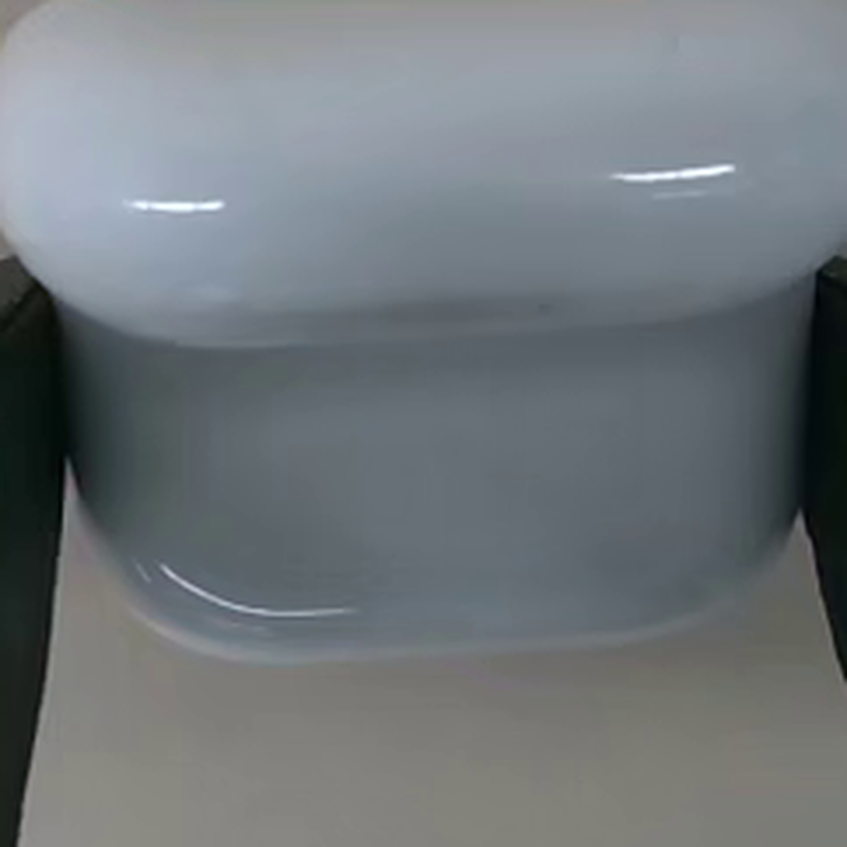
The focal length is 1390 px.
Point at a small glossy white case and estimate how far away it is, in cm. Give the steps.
Pixel: (442, 299)
Endpoints: (62, 328), (812, 277)
Size in pixels = sqrt((812 - 62)**2 + (328 - 277)**2) = 752 px
True size ~ 4.5 cm
Depth = focal length * true size / size in pixels = 1390 * 4.5 / 752 = 8.3 cm
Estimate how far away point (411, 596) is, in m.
0.091
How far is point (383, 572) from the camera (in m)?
0.090
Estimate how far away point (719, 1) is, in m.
0.077
